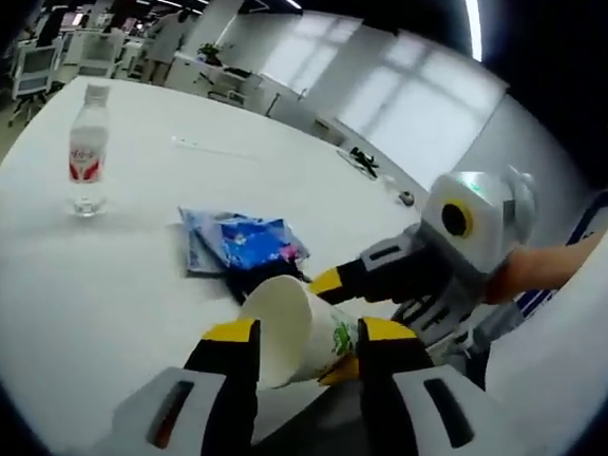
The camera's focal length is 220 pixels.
Of the spot at x=288, y=194 and the spot at x=374, y=173, which is a longer way from the camera?
the spot at x=374, y=173
Find the distance between the spot at x=374, y=173 and the spot at x=164, y=61. Give it in m.
about 2.680 m
Is the spot at x=229, y=184 nearer to the camera than the spot at x=273, y=296, or the other way round?
the spot at x=273, y=296
What is the depth value of the spot at x=164, y=61, in m?
about 1.694 m
